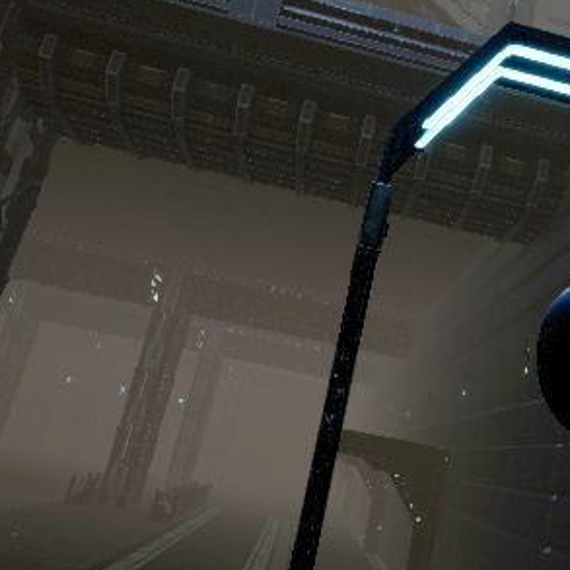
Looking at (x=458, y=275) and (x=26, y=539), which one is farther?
(x=458, y=275)

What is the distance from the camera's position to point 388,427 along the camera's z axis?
124 feet

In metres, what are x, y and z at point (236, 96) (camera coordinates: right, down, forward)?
(-0.90, -4.01, 13.86)

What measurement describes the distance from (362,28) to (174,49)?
4002 mm

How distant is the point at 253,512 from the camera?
40137 mm

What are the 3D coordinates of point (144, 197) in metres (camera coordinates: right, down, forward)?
(-4.91, -3.23, 24.83)

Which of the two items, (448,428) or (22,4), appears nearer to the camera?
(22,4)

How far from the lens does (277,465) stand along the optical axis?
68197mm

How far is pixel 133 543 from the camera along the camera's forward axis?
903 inches

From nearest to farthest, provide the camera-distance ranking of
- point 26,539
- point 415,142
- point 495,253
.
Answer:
point 415,142
point 495,253
point 26,539

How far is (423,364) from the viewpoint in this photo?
28.3 meters

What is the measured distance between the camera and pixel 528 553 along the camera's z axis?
436 inches

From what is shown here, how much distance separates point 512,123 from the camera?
43.9ft

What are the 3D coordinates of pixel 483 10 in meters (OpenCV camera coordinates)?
(14.80, -20.32, 44.54)

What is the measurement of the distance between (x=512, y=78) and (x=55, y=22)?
13604mm

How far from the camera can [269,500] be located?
5143cm

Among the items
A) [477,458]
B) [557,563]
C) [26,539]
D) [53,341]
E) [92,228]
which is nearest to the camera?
[557,563]

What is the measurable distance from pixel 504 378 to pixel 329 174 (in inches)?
276

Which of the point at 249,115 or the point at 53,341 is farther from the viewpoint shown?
the point at 53,341

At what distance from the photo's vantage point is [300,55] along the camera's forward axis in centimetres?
1365

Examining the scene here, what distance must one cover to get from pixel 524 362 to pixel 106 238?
22602mm

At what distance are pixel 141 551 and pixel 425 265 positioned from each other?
46.7 ft

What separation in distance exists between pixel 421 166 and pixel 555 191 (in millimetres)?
3183
